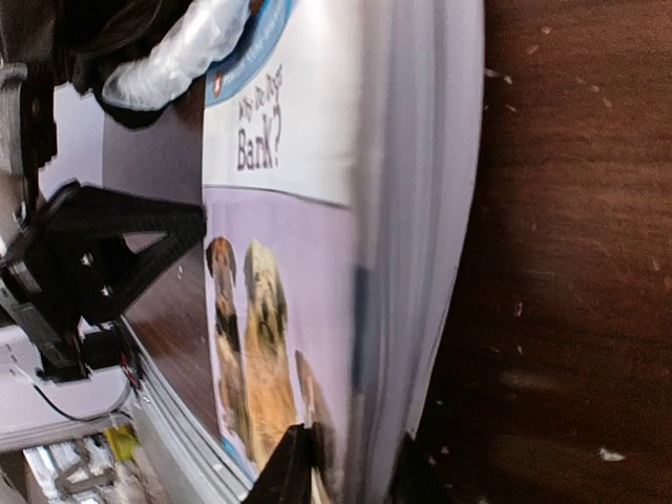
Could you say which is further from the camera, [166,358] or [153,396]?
[153,396]

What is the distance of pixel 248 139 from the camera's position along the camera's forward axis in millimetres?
120

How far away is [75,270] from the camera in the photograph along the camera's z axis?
0.143 metres

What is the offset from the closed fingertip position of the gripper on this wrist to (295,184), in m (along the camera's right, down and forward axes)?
(-0.014, -0.072, 0.004)

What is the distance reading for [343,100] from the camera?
7.7cm

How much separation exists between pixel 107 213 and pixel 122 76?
0.065 metres

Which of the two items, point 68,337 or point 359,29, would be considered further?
point 68,337

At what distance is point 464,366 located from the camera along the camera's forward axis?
83 mm

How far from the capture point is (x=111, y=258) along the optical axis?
16.0 centimetres

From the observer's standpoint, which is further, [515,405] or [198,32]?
[198,32]

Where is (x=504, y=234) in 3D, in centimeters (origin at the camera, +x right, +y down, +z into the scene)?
(3.6, -0.3, 7.3)

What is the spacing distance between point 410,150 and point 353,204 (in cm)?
1.7

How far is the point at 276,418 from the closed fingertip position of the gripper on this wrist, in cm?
4.1

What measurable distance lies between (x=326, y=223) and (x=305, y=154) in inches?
0.79

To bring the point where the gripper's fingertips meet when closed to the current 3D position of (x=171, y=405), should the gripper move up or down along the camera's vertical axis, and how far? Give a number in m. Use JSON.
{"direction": "down", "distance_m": 0.103}

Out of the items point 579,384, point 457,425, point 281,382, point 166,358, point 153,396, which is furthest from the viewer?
point 153,396

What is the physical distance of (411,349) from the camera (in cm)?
7.8

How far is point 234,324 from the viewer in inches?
5.83

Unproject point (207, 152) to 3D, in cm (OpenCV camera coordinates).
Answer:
(-6.4, -4.7, 15.9)

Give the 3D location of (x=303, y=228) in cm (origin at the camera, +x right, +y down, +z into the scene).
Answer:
(-1.0, -0.6, 9.4)

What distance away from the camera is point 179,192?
8.46 inches

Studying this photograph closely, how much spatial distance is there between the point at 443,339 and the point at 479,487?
4.7 cm

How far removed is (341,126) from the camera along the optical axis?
7.8 centimetres

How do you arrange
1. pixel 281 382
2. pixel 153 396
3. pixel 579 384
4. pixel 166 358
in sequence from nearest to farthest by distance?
pixel 579 384, pixel 281 382, pixel 166 358, pixel 153 396

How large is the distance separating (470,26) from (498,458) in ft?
0.343

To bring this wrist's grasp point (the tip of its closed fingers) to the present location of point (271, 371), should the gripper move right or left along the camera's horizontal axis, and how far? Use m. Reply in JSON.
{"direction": "left", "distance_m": 0.027}

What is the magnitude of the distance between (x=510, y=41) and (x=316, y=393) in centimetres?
9.9
